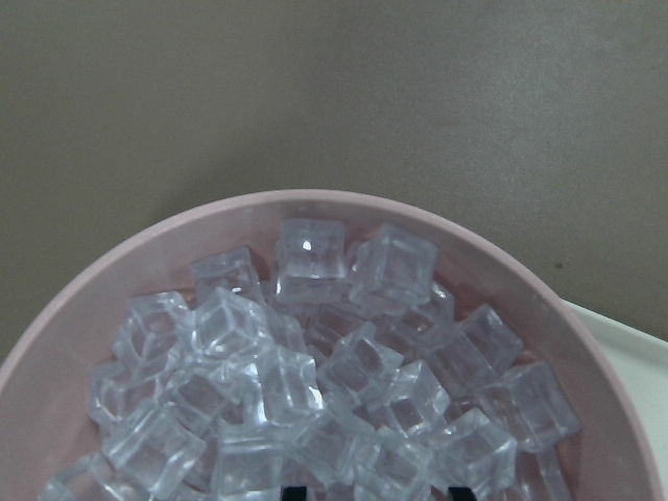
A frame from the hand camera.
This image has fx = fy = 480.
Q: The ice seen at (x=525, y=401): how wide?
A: 0.023 metres
